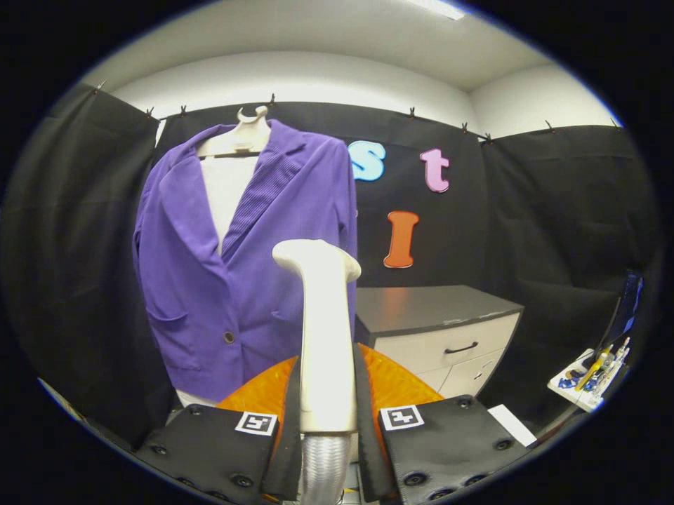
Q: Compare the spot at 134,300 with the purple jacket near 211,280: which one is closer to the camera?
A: purple jacket near 211,280
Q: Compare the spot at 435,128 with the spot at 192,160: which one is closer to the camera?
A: spot at 192,160
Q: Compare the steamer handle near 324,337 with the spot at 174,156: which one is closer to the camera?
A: steamer handle near 324,337
